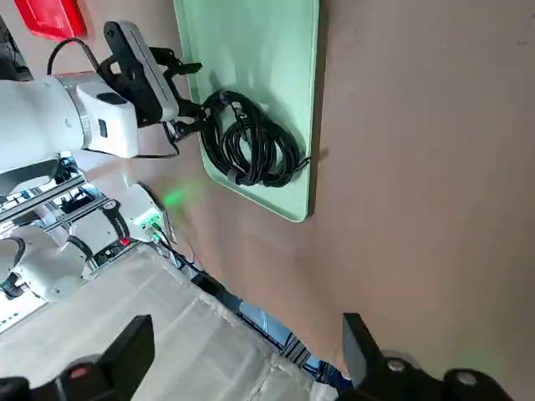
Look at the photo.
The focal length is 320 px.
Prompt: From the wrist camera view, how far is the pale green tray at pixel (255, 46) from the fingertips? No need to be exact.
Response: 40 centimeters

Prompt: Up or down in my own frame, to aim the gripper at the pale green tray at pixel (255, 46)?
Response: up

